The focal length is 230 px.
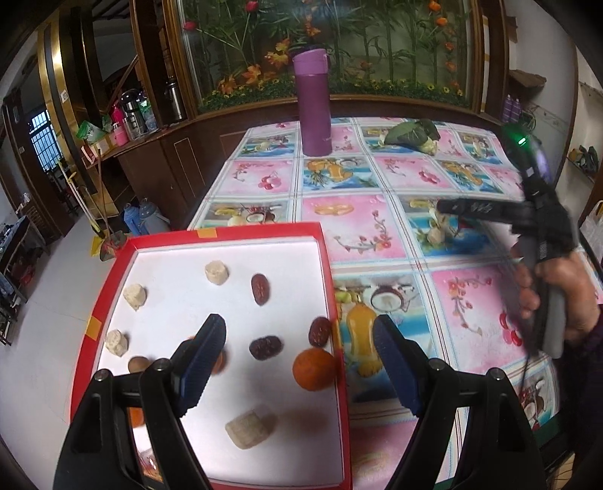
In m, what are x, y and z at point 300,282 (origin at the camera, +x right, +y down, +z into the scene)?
(0.001, 0.028, 0.236)

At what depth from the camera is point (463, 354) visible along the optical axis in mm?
162

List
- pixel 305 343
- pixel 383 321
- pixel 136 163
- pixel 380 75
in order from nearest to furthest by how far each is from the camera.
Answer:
pixel 383 321
pixel 305 343
pixel 380 75
pixel 136 163

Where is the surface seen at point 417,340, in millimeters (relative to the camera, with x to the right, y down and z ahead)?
(108, 78, 181)

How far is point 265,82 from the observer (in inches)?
40.91

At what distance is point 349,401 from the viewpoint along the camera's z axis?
0.15m

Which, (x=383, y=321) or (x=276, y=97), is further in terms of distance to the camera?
(x=276, y=97)

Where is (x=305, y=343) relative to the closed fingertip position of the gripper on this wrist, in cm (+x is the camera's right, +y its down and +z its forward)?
(0.5, 4.1, 6.0)

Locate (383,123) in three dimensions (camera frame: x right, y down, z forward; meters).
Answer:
(0.220, -0.343, 0.510)

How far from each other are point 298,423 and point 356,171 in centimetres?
38.7

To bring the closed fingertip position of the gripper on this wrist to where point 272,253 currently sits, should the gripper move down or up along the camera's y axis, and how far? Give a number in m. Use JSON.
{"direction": "up", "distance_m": 0.036}

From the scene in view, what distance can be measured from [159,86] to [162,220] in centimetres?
93.2

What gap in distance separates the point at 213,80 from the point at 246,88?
0.766ft

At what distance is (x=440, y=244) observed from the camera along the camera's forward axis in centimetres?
25.6

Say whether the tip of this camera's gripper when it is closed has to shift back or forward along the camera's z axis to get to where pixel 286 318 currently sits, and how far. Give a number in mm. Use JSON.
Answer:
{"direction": "forward", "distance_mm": 77}

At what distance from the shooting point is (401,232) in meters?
0.28

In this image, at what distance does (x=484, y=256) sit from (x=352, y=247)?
183 millimetres

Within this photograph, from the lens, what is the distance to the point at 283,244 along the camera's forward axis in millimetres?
273

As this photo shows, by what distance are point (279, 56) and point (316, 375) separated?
4.513 feet

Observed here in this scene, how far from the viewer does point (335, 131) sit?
51.6 cm

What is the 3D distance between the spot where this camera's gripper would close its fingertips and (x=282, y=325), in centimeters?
7.9

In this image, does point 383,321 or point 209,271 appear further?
point 209,271

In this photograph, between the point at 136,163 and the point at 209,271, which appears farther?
the point at 136,163

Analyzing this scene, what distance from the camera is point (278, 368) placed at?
0.17 m

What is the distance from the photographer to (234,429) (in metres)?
0.12

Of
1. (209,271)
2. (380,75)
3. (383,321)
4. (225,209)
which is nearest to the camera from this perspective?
(383,321)

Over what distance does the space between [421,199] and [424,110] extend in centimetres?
116.0
